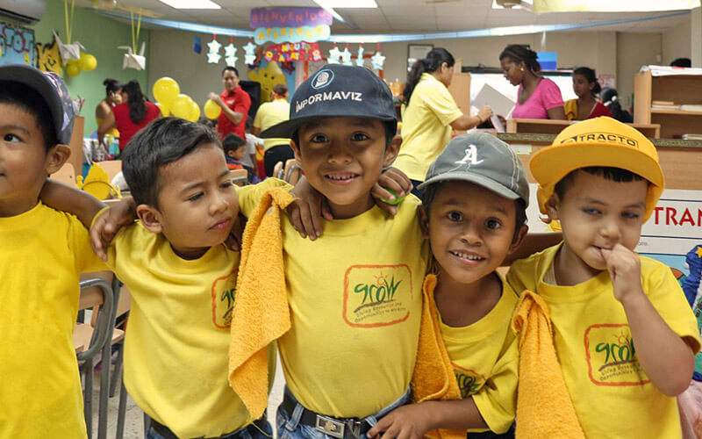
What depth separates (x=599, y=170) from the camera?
1.09 meters

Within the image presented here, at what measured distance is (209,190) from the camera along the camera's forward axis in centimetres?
121

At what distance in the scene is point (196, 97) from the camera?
11945 millimetres

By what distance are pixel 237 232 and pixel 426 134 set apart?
2534mm

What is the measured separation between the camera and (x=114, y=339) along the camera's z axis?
7.14 feet

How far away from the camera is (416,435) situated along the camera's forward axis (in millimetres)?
1149

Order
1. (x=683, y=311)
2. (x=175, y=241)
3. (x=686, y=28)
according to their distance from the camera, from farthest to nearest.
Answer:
1. (x=686, y=28)
2. (x=175, y=241)
3. (x=683, y=311)

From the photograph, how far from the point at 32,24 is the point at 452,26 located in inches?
257

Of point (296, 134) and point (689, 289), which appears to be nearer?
point (296, 134)

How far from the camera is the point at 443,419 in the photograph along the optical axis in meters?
1.17

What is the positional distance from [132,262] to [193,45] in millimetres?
11434

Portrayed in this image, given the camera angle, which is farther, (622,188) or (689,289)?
(689,289)

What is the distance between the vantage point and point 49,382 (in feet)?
3.98

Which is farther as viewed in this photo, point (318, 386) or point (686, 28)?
point (686, 28)

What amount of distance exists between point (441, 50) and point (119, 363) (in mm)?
2644

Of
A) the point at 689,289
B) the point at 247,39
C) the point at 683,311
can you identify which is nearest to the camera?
the point at 683,311

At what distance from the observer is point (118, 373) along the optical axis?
2352 mm

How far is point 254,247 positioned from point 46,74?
1.87ft

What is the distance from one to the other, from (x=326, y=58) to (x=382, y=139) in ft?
32.9

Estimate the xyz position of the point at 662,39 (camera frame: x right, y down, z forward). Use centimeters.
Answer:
(571, -329, 1098)

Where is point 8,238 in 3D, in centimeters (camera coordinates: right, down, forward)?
(-68, 4, 120)

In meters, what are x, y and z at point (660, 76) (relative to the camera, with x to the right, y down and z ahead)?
(2.30, -1.06, 4.46)

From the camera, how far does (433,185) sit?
1.17 m
